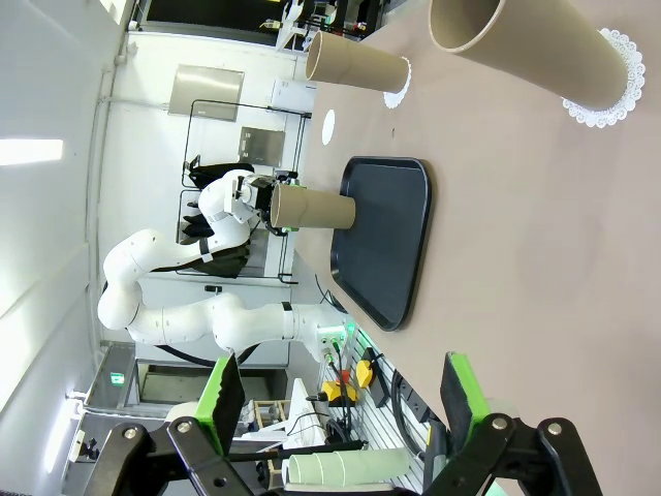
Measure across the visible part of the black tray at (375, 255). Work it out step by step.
Physical size ~ 26.3 cm
Edge pixels: (367, 312), (391, 158)
Apparent size = sqrt((391 - 367)**2 + (312 - 158)**2) = 156 px
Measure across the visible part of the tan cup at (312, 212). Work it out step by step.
Physical size ~ 6.9 cm
Edge pixels: (312, 226), (313, 190)
Apparent size = sqrt((313 - 312)**2 + (226 - 190)**2) = 36 px
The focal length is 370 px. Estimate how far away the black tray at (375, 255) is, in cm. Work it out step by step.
Distance from the camera = focal length * physical size / apparent size = 370 * 26.3 / 156 = 62.4 cm
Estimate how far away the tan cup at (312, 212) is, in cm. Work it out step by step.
Distance from the camera = focal length * physical size / apparent size = 370 * 6.9 / 36 = 70.9 cm
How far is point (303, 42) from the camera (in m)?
3.139
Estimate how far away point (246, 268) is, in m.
4.511
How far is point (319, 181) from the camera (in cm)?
99.1
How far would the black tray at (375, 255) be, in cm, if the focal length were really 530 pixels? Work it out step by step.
Distance from the camera = focal length * physical size / apparent size = 530 * 26.3 / 156 = 89.4 cm
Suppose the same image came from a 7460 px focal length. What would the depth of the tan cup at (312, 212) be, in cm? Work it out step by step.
Distance from the camera = focal length * physical size / apparent size = 7460 * 6.9 / 36 = 1429.8 cm
